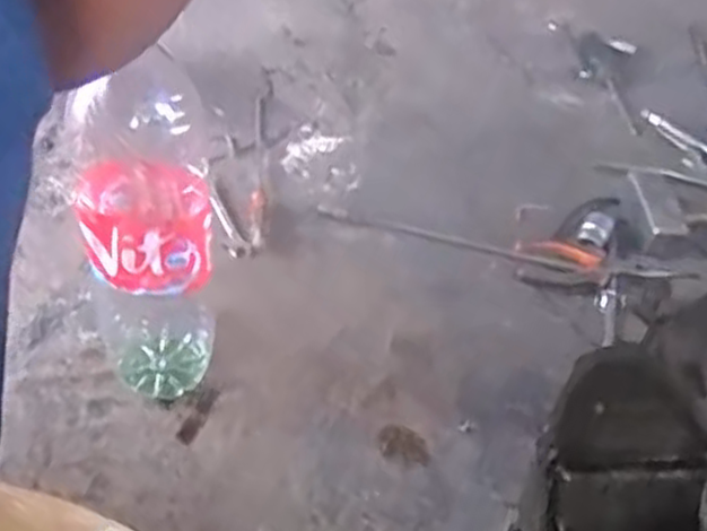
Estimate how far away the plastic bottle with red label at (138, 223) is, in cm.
62.2
